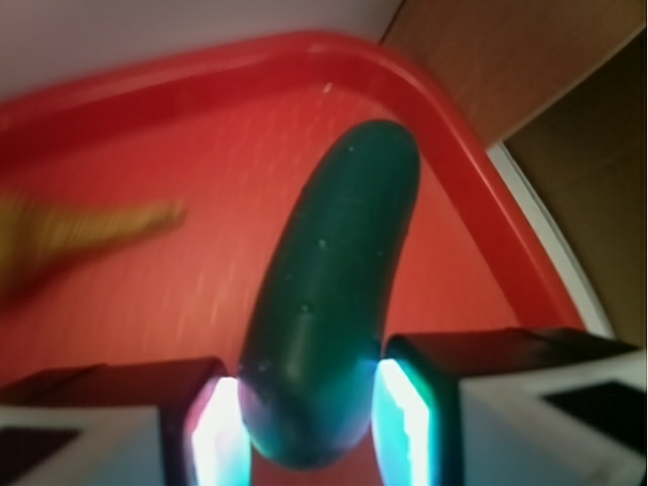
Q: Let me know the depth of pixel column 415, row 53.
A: roughly 15.0 cm
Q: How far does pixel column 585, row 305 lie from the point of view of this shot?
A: roughly 16.7 cm
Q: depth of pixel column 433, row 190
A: roughly 15.2 cm
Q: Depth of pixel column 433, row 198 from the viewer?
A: roughly 15.1 cm
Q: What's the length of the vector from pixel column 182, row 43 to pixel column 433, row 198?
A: roughly 12.1 cm
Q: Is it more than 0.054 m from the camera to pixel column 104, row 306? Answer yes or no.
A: yes
